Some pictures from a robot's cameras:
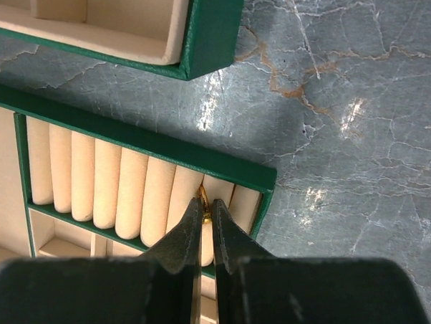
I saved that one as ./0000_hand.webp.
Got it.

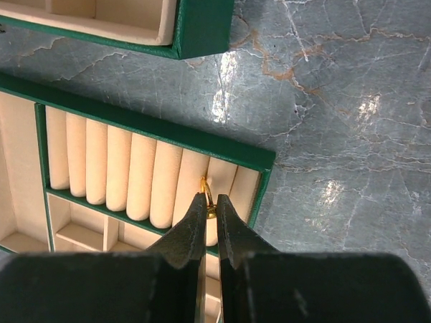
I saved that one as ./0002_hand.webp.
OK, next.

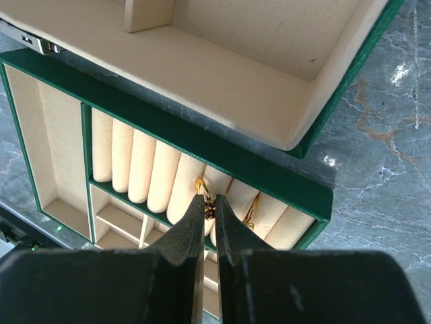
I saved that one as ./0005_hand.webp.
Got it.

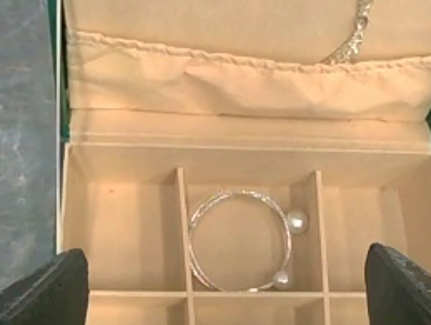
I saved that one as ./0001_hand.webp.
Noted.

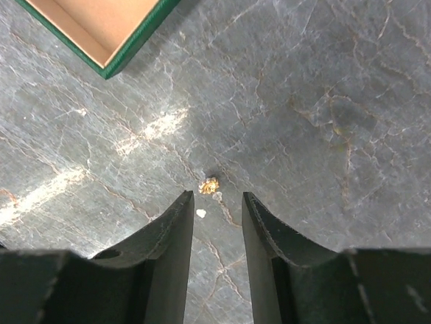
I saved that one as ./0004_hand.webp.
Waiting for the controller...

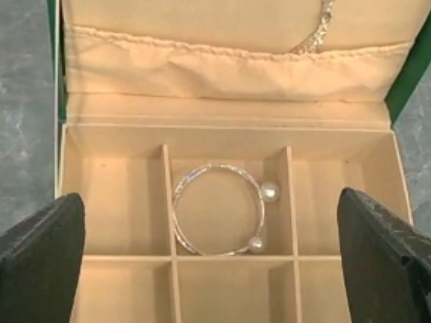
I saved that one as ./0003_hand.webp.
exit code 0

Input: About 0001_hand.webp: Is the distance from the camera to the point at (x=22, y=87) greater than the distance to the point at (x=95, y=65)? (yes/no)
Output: Yes
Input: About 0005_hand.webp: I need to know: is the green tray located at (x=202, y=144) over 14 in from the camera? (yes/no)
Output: No
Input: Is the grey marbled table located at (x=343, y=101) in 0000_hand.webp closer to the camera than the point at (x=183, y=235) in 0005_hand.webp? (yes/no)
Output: No
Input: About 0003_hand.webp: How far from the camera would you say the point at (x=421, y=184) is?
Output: Around 18.4 in
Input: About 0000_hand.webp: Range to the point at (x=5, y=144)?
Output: Around 7.6 in
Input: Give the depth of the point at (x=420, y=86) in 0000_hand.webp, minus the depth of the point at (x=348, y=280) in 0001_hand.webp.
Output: -11.7 in
